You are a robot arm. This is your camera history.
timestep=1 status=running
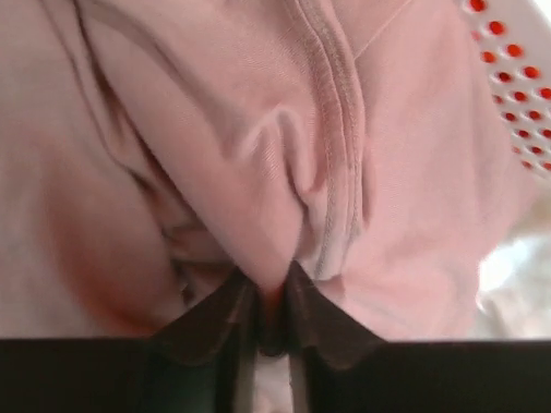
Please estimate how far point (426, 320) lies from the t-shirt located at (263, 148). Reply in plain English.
A straight line from point (426, 320) to the t-shirt located at (263, 148) would be 10.5 cm long.
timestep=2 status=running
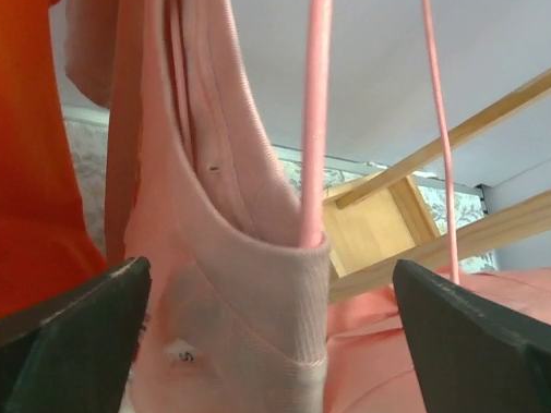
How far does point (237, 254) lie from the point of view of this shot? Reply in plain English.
Relative to the camera, point (237, 254) sits at a depth of 13.2 cm.
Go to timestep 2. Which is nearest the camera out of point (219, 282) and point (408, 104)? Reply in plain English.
Of point (219, 282) and point (408, 104), the lower depth value goes to point (219, 282).
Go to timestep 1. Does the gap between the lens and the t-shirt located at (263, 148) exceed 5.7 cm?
yes
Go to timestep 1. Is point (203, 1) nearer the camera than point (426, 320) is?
yes
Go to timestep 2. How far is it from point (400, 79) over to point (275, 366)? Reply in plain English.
As the crow flies, point (400, 79) to point (275, 366) is 55.3 cm.
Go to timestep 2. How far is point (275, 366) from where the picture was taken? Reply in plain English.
From where the picture was taken, point (275, 366) is about 12.9 cm away.
